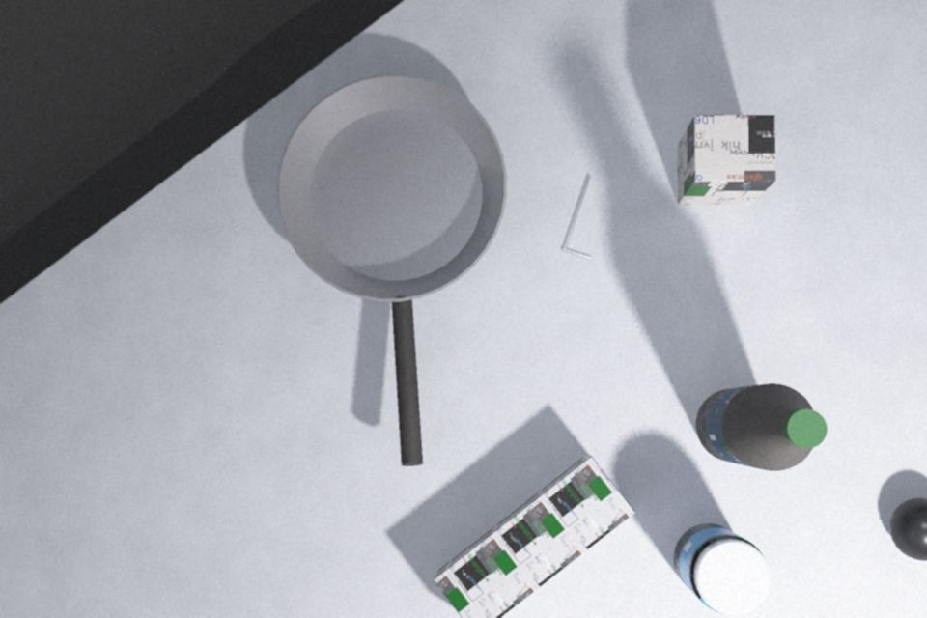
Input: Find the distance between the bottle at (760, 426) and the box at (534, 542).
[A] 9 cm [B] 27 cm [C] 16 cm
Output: [B] 27 cm
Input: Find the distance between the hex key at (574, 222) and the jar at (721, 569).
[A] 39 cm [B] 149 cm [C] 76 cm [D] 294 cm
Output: [A] 39 cm
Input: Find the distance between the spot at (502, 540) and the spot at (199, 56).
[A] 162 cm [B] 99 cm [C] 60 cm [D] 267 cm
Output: [C] 60 cm
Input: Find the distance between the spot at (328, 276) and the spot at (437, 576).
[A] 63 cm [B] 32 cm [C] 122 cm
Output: [B] 32 cm
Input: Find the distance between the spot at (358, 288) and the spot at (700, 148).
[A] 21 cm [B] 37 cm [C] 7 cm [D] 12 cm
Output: [B] 37 cm
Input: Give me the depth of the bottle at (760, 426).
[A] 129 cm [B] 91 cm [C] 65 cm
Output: [B] 91 cm
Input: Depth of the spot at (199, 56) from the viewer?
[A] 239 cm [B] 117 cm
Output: [B] 117 cm
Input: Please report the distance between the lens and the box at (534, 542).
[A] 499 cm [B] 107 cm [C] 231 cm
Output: [B] 107 cm
